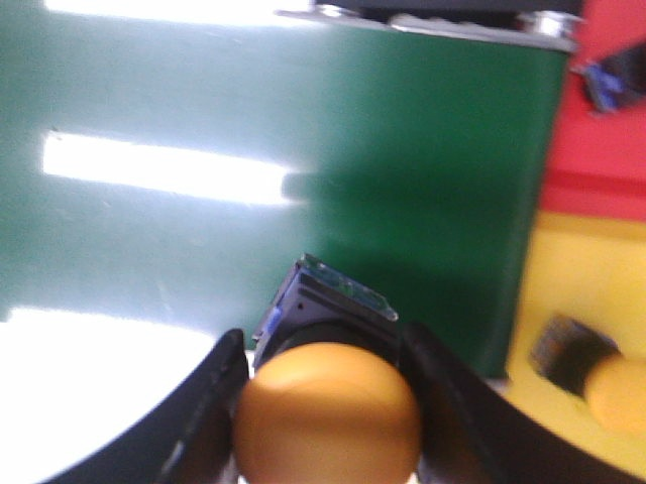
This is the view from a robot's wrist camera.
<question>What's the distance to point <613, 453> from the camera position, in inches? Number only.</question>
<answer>11.6</answer>
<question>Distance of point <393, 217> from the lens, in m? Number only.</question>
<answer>0.217</answer>
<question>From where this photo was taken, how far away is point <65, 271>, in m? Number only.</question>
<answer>0.222</answer>
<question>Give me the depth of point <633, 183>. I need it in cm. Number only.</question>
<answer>27.3</answer>
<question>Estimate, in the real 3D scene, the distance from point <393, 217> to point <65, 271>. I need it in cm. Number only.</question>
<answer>14.7</answer>
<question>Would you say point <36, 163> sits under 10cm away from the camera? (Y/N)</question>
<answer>N</answer>
